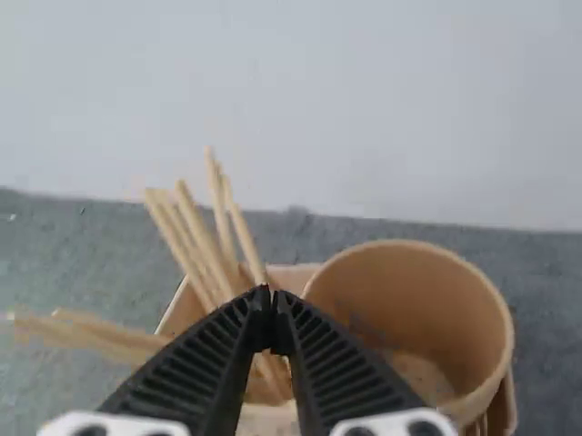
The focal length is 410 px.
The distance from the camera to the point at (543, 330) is 34 centimetres.
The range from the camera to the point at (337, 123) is 41 centimetres.
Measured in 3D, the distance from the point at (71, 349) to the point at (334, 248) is 29 centimetres.
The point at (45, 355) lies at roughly 42 centimetres from the camera.
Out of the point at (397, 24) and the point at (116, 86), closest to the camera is the point at (397, 24).
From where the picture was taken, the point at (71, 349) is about 41 centimetres away.
